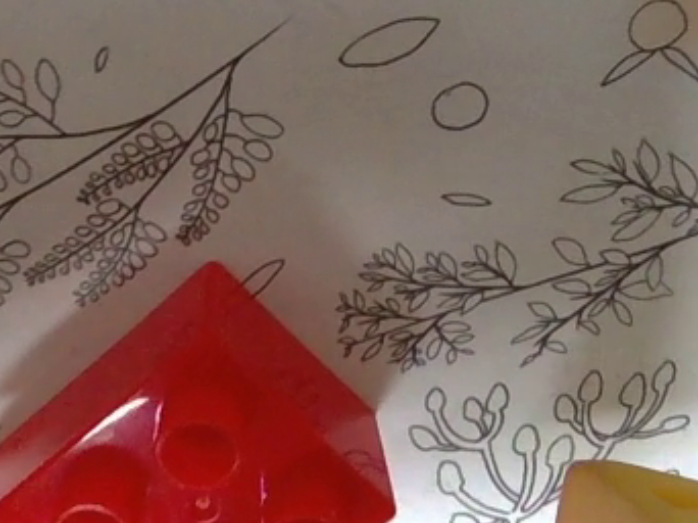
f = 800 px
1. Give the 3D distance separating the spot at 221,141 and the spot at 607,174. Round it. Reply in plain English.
The straight-line distance between the spot at 221,141 and the spot at 607,174 is 2 in.
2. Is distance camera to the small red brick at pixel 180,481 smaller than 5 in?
yes
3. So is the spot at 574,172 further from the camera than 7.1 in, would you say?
no
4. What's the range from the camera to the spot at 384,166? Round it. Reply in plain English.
From the look of it, the spot at 384,166 is 4 in from the camera.
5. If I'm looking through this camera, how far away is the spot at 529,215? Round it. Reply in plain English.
From where the picture was taken, the spot at 529,215 is about 4 in away.
